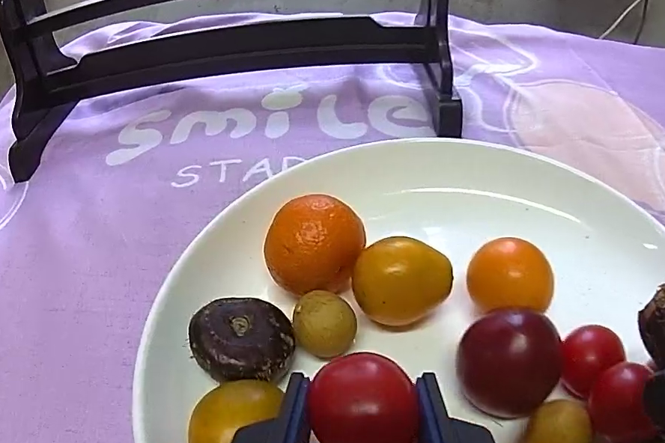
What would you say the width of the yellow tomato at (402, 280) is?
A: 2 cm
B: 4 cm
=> B: 4 cm
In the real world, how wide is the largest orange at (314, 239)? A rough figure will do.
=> 4 cm
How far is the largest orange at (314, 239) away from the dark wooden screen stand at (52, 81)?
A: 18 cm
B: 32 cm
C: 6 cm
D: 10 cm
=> B: 32 cm
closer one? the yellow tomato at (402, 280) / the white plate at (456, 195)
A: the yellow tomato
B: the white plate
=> A: the yellow tomato
